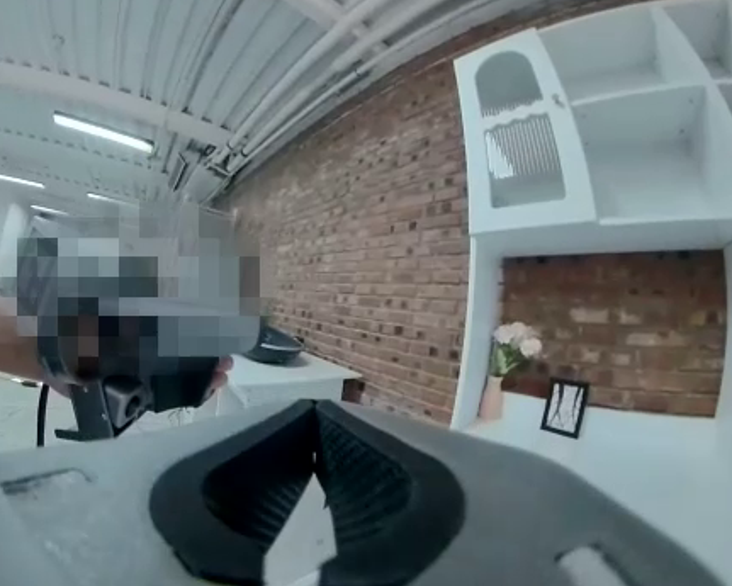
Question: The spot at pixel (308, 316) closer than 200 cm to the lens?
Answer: yes

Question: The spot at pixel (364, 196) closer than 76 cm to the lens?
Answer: no

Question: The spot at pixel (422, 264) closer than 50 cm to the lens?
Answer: no

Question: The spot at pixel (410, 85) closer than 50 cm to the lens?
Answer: no

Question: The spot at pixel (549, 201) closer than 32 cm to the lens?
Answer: no

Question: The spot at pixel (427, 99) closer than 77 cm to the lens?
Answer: no

